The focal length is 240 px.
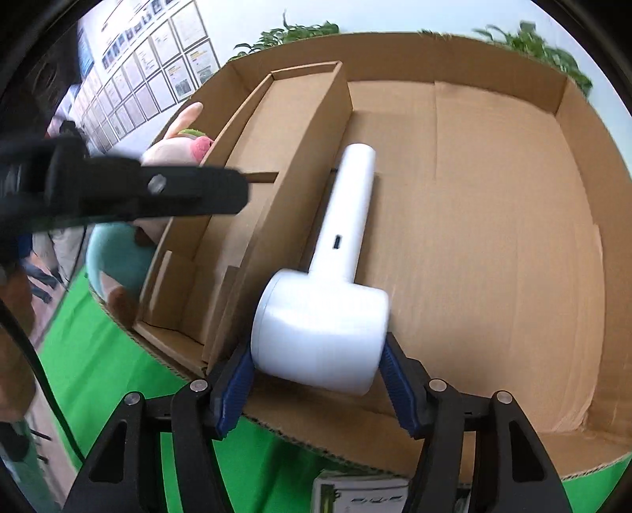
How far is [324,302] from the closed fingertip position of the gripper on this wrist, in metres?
0.034

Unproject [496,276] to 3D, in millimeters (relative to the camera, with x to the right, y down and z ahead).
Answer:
(114, 2, 124)

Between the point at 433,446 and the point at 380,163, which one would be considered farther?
the point at 380,163

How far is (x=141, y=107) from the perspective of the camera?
107.9 cm

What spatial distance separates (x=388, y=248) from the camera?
0.150 meters

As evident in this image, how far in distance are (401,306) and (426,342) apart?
27 mm

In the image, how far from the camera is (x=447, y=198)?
14.9cm

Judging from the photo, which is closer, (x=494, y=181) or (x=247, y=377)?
(x=247, y=377)

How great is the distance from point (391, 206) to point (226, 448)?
225 millimetres

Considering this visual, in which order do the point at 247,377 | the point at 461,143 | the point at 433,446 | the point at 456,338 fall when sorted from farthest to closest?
the point at 461,143
the point at 456,338
the point at 247,377
the point at 433,446

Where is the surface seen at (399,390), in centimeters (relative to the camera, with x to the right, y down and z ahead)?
(3.2, 4.6, 8.3)

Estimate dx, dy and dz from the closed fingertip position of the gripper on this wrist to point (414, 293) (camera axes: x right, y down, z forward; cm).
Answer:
(5.8, -2.4, 0.9)

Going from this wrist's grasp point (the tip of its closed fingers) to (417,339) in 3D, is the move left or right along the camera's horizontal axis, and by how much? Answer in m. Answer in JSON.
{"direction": "right", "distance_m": 0.057}

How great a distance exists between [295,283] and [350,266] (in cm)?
3.0

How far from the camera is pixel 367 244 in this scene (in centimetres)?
15.3

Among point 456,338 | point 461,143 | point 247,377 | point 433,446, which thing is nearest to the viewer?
point 433,446

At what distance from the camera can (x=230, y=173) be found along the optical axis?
0.294ft

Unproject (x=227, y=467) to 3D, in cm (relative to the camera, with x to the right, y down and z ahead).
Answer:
(-7.2, 15.6, 13.8)

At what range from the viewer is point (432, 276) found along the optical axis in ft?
0.453

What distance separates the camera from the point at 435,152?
0.525 feet

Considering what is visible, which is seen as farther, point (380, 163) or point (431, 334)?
point (380, 163)

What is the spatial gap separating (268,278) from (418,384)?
0.087 meters

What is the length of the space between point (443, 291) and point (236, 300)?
0.382 feet

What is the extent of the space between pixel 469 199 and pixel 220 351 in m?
0.181

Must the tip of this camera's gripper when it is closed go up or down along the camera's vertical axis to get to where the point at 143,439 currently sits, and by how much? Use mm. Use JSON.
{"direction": "down", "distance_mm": 19}

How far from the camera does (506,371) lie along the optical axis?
0.344 ft

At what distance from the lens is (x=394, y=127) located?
0.555 feet
